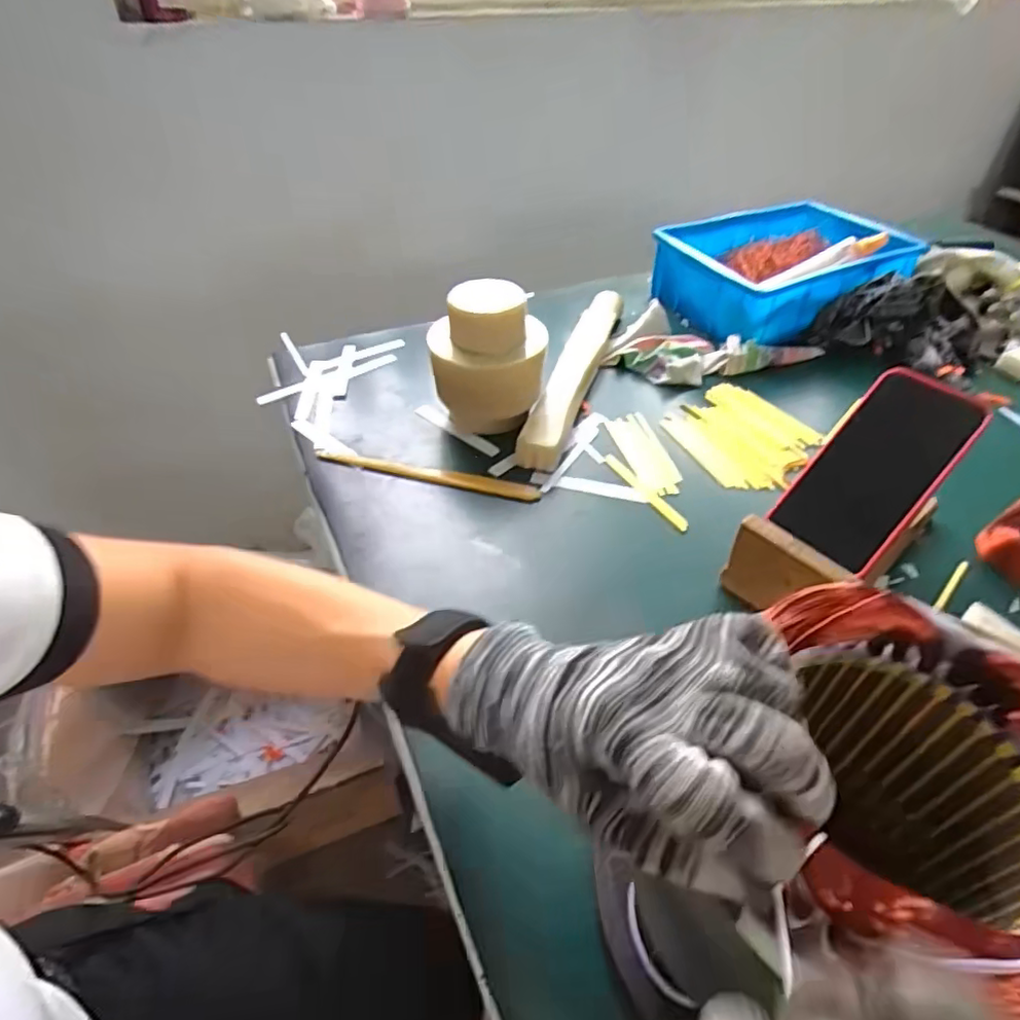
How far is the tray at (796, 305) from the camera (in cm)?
80.9
